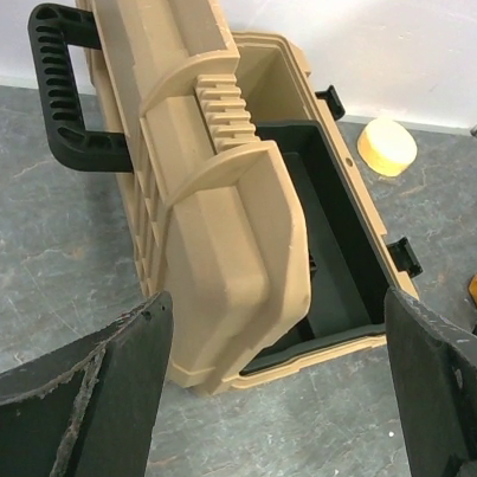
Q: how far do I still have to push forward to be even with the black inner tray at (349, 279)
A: 236 millimeters.
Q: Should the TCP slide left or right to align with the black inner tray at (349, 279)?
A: Right.
